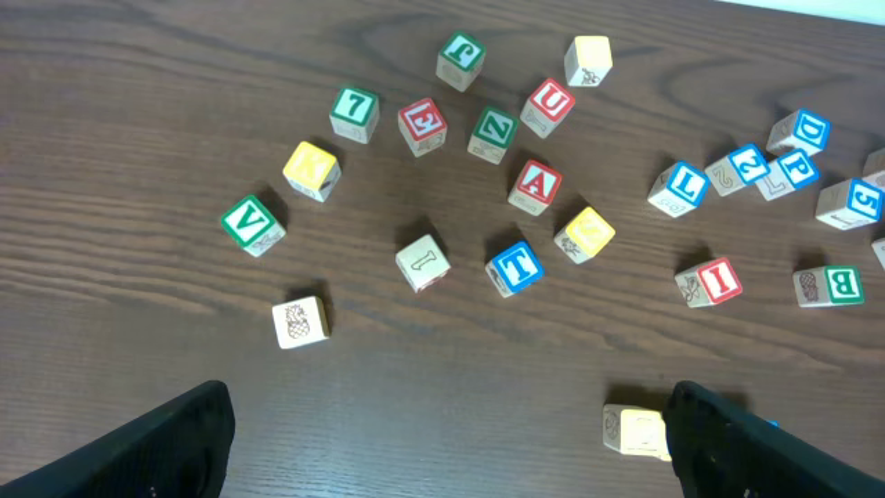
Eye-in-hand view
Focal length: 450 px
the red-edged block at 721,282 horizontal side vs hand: right
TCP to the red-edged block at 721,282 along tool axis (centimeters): 23
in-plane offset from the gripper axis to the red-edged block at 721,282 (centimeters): 21 to the right, 10 down
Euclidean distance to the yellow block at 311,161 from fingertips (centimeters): 28
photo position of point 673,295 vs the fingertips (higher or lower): higher
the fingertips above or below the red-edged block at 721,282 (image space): below
